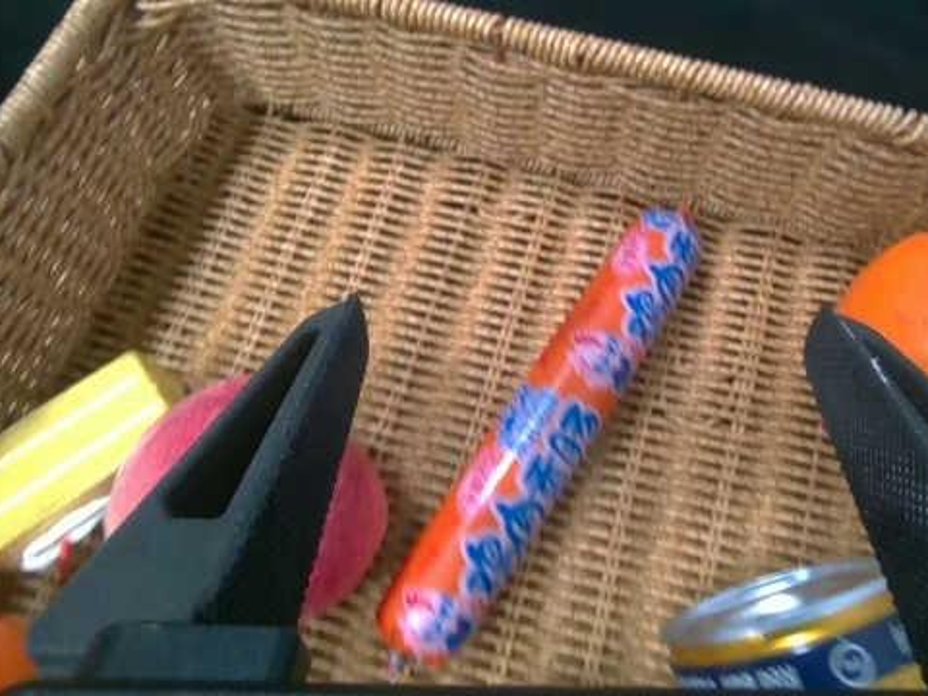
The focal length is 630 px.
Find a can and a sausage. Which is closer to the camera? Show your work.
Can: at (797, 629), depth ≈ 16.2 cm
Sausage: at (553, 418), depth ≈ 19.4 cm
Compare the depths: 16.2 < 19.4
Closer: can
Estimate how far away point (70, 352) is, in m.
0.222
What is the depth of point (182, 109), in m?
0.237
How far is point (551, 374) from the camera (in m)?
0.200
